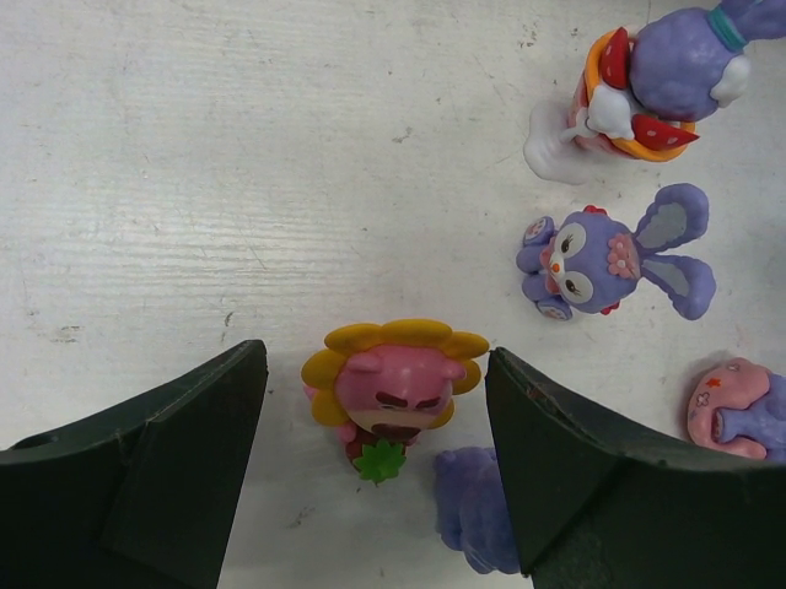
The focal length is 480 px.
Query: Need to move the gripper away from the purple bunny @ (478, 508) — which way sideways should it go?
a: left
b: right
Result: a
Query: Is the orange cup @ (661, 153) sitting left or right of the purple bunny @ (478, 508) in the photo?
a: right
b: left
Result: a
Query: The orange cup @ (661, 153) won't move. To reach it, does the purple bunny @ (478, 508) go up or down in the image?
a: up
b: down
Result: a
